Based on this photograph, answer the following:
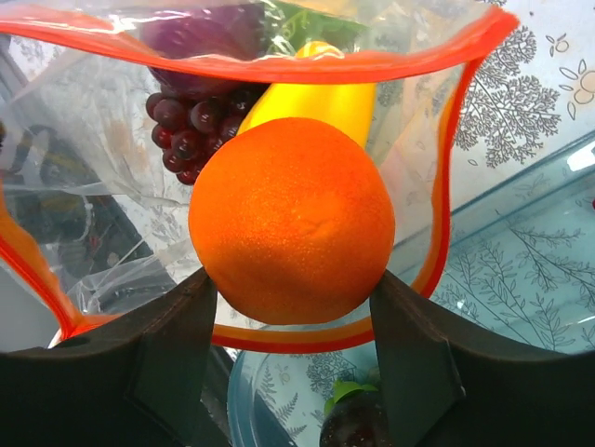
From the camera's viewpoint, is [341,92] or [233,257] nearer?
[233,257]

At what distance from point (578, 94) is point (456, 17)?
80 mm

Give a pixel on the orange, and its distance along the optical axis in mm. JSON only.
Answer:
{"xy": [290, 218], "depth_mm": 106}

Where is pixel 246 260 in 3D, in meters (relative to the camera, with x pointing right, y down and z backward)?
(-0.015, 0.010, -0.111)

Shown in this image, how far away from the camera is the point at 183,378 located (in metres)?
0.102

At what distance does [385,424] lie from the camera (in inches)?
8.49

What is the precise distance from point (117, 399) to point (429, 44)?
0.241 m

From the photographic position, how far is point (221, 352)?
340mm

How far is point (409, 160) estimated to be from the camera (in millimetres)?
237

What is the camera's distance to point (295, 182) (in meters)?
0.107

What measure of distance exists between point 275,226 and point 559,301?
0.612 feet

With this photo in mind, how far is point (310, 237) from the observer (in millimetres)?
107

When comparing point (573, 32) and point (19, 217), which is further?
point (19, 217)

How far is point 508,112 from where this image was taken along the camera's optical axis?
20.7 cm

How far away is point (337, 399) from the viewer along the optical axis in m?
0.246

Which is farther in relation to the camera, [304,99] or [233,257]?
[304,99]

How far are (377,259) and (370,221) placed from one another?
14mm

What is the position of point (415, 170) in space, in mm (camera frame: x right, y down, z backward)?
(76, -37, -236)
